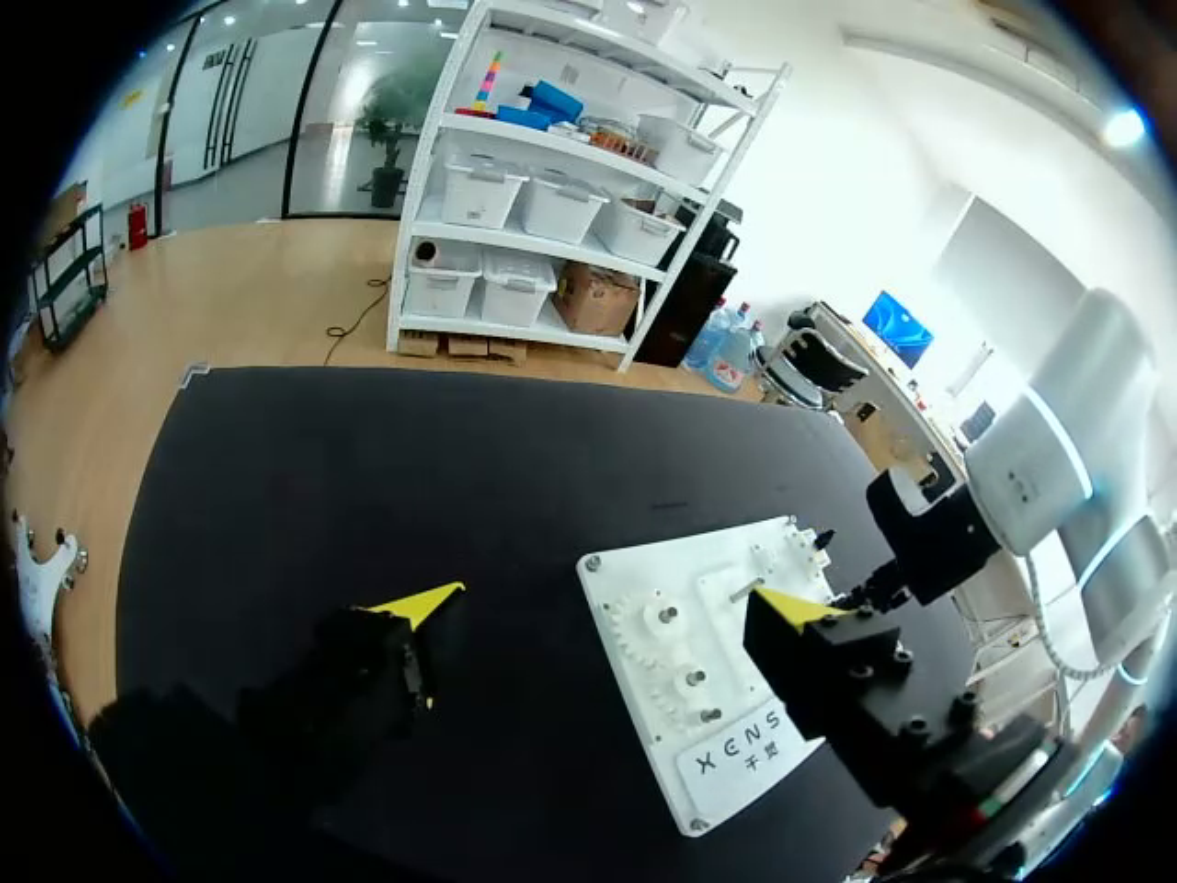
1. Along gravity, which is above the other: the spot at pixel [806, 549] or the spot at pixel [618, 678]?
the spot at pixel [806, 549]
